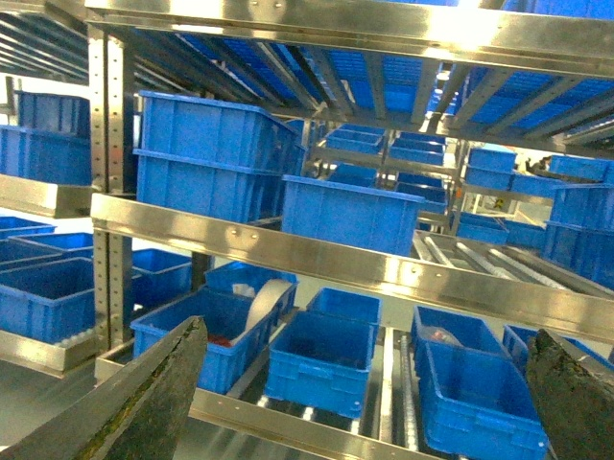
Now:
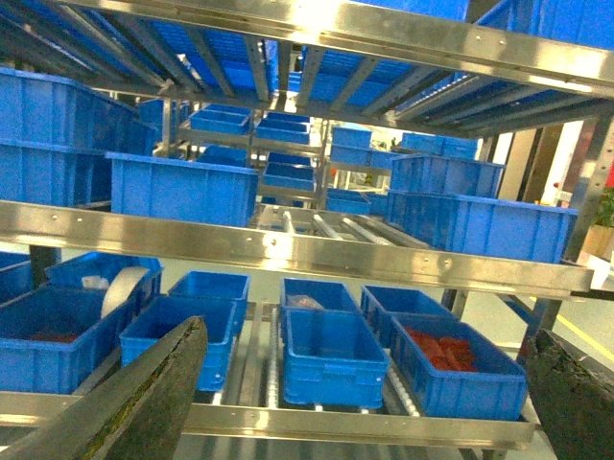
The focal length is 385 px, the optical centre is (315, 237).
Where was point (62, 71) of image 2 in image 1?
[234, 97]
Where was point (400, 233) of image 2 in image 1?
[572, 274]
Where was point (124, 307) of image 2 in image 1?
[269, 317]
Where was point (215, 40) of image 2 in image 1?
[389, 66]
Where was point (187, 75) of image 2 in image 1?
[345, 99]
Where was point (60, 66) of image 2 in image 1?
[234, 93]
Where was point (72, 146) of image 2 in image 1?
[253, 167]
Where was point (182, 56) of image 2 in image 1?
[344, 81]
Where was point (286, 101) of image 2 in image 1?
[438, 123]
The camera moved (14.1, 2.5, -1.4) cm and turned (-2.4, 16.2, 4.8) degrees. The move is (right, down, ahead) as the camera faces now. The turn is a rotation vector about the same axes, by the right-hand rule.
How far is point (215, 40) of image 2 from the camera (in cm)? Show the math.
In image 1: (389, 66)
Lens distortion: small
Corrected for the turn = (389, 66) rotated by (2.4, -16.2, -4.8) degrees = (264, 47)
Shift in x = 264 - 215 = 49 px
Pixels from centre = 264 - 315 = -51 px
Depth = (focal length * move right - pixels from centre * move ahead) / shift = (385 * 14.1 - (-51) * (-1.4)) / 49 = (5428.5 - 71.4) / 49 = 5357.1 / 49 = 109.3 cm
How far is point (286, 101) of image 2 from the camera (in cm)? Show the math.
In image 1: (438, 123)
Lens distortion: small
Corrected for the turn = (438, 123) rotated by (2.4, -16.2, -4.8) degrees = (316, 105)
Shift in x = 316 - 286 = 30 px
Pixels from centre = 316 - 315 = 1 px
Depth = (focal length * move right - pixels from centre * move ahead) / shift = (385 * 14.1 - 1 * (-1.4)) / 30 = (5428.5 - (-1.4)) / 30 = 5429.9 / 30 = 181.0 cm
